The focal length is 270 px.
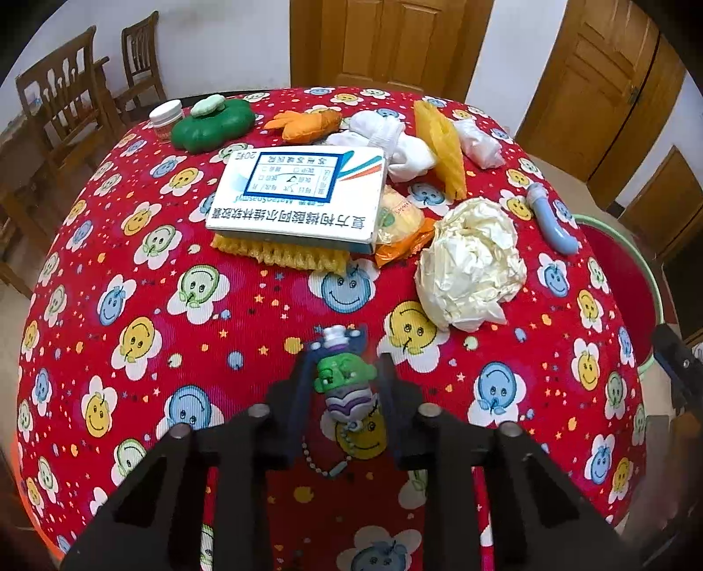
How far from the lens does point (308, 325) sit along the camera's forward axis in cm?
13.5

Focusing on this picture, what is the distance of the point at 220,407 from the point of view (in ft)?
0.363

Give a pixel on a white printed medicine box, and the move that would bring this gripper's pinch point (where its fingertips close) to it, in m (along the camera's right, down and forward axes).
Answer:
(299, 193), offset (-0.022, -0.079, -0.013)

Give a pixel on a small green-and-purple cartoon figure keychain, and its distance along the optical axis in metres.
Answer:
[347, 382], 0.108 metres

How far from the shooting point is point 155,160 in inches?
8.20

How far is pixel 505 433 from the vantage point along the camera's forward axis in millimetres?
64

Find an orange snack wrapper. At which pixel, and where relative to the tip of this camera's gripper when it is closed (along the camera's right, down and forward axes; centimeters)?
(404,244), offset (3.1, -6.0, 1.2)

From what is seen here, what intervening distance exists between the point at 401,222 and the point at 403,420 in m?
0.104

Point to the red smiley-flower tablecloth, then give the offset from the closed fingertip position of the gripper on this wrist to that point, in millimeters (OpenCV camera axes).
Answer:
[185, 338], offset (-88, -9, -5)

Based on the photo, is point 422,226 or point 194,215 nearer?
point 422,226

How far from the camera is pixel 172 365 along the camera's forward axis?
4.63 inches

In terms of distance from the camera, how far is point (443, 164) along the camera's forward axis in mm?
165

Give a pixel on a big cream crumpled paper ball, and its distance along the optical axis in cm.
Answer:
[470, 264], 11.1 cm

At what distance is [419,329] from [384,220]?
0.202ft

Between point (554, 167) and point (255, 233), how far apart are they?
7.055 feet

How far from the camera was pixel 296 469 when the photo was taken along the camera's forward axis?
10.0cm

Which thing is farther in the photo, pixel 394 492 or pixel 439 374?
pixel 439 374

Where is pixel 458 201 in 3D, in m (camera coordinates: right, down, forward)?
(0.086, -0.070, 0.191)

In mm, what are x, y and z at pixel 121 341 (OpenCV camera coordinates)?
(-139, 31, 120)

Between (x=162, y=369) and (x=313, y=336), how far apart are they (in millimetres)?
87

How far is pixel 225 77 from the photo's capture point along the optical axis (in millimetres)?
1175

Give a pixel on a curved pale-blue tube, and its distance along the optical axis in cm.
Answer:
(554, 220), 16.8 cm
